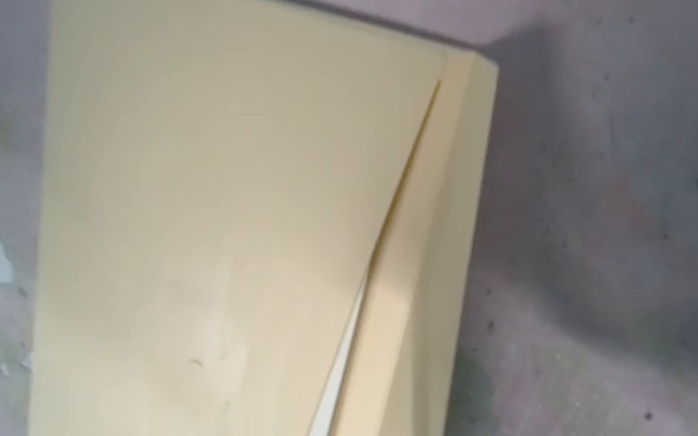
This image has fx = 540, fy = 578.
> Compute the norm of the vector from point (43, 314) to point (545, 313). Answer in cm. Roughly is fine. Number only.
15
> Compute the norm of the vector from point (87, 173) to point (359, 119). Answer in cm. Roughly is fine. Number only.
8
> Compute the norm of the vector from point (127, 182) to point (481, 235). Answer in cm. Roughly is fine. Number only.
10
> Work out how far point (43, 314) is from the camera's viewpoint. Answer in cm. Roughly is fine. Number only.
18
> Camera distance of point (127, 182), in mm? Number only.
154
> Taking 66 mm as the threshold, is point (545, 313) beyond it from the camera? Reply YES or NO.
YES.
